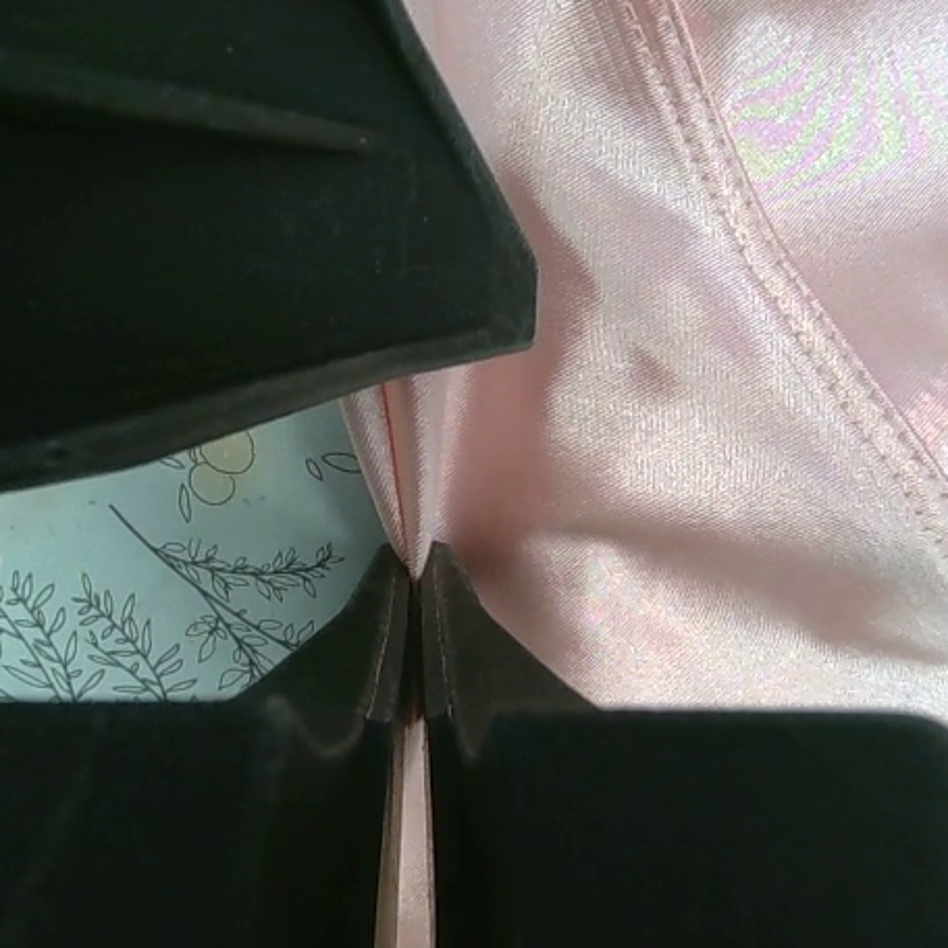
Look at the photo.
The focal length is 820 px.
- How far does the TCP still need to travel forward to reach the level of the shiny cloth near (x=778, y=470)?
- 1.0 cm
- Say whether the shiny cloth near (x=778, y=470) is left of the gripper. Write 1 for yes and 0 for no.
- 0
